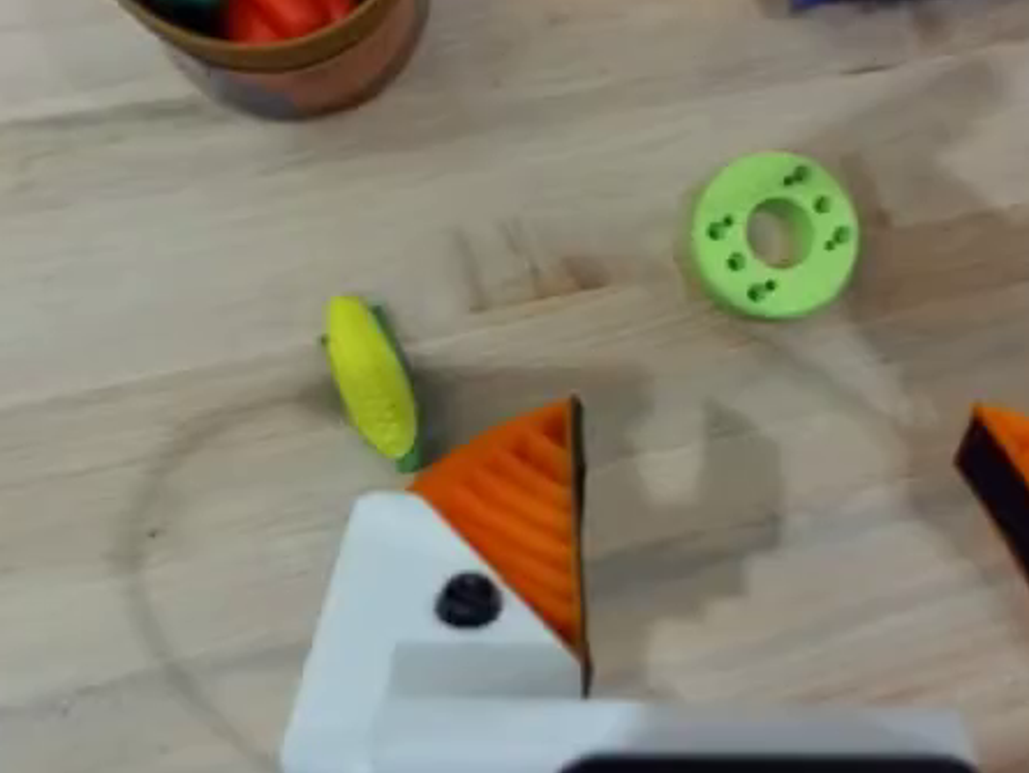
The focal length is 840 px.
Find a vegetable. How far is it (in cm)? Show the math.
Pixel: (371, 380)
Endpoints: (347, 298), (400, 470)
Size in the image = sqrt((400 - 347)**2 + (470 - 298)**2) = 180 px
Physical size ~ 8.8 cm
Distance from the camera = focal length * physical size / size in the image = 840 * 8.8 / 180 = 41.1 cm
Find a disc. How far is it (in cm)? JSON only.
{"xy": [771, 232], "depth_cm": 45.9}
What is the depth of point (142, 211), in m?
0.421
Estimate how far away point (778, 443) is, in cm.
45.7
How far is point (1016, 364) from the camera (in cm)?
47.8
